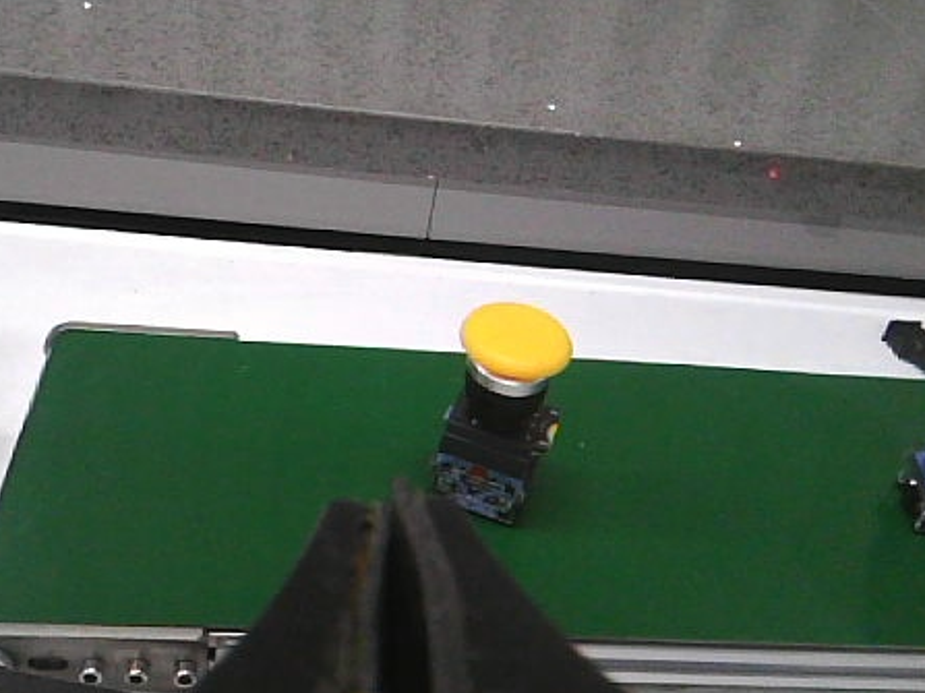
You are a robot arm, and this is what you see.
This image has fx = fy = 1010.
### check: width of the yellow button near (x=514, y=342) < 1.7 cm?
no

